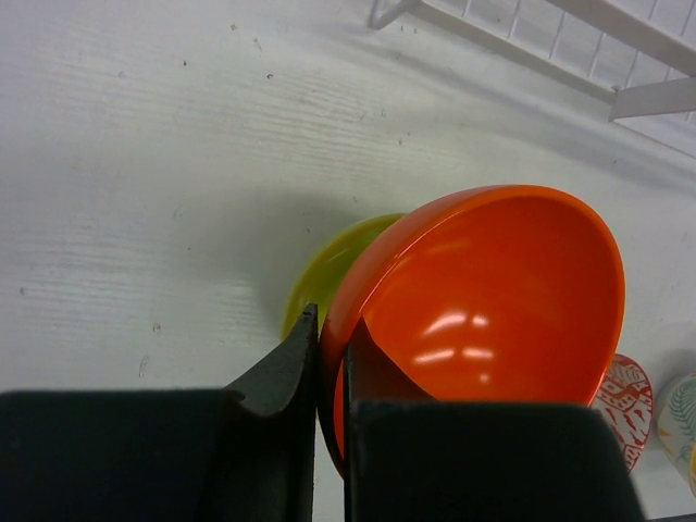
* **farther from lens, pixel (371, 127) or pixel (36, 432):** pixel (371, 127)
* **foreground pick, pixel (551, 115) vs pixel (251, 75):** pixel (251, 75)
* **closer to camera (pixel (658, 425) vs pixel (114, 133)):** pixel (114, 133)
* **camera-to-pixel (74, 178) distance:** 7.5 inches
